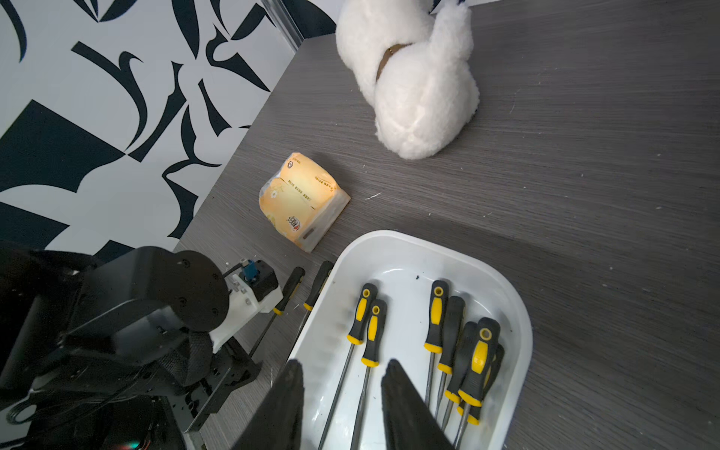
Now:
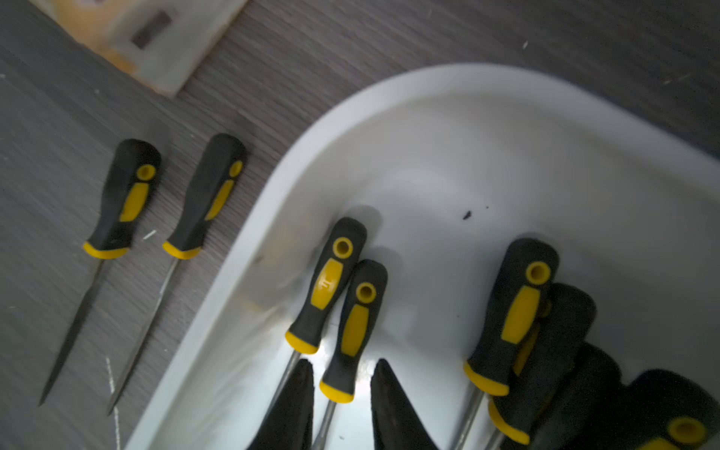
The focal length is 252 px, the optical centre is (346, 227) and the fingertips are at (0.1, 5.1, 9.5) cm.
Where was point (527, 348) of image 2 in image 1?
[443, 325]
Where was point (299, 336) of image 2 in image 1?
[353, 336]
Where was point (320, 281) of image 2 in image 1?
[358, 308]
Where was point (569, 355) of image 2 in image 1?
[456, 323]
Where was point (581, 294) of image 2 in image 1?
[457, 298]
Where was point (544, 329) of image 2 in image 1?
[446, 315]
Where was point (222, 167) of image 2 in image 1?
[325, 273]
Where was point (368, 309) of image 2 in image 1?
[377, 317]
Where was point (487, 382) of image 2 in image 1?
[432, 346]
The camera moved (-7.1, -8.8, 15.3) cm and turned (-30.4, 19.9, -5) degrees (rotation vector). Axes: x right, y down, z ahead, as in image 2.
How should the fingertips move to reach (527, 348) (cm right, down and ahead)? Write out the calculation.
Same point in image 1: (443, 325)
Lens distortion: small
With the camera's turn undone = (443, 325) rotated by (30.4, -19.9, 5) degrees = (344, 187)
Parallax in x = 344 − 527 = -183 px
Pixels from centre = 344 − 346 = -2 px
Depth = (focal length × move right − pixels from centre × move ahead) / parallax = (252 × (-7.1) − (-2) × 15.3) / (-183) = (-1789.2 − (-30.6)) / (-183) = -1758.6 / (-183) = 9.6 cm
Right of the camera ≈ 6.9 cm
Down from the camera ≈ 4.3 cm
From the fingertips = (right, down, depth) − fingertips = (6.9, 4.3, 9.6) − (0.1, 5.1, 9.5) = (6.8, -0.8, 0.1) cm
Would closing now pinch that exact spot? no
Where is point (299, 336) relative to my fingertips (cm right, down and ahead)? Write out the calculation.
Same point in image 1: (353, 336)
Lens distortion: small
With the camera's turn undone = (353, 336) rotated by (30.4, -19.9, 5) degrees = (260, 193)
Parallax in y = 193 − 336 = -143 px
Pixels from centre = 193 − 227 = -34 px
Depth = (focal length × move down − pixels from centre × move ahead) / parallax = (252 × (-8.8) − (-34) × 15.3) / (-143) = (-2217.6 − (-520.2)) / (-143) = -1697.4 / (-143) = 11.9 cm
Right of the camera ≈ -2.2 cm
Down from the camera ≈ 4.8 cm
From the fingertips = (right, down, depth) − fingertips = (-2.2, 4.8, 11.9) − (0.1, 5.1, 9.5) = (-2.3, -0.3, 2.4) cm
Would closing now pinch that exact spot? no
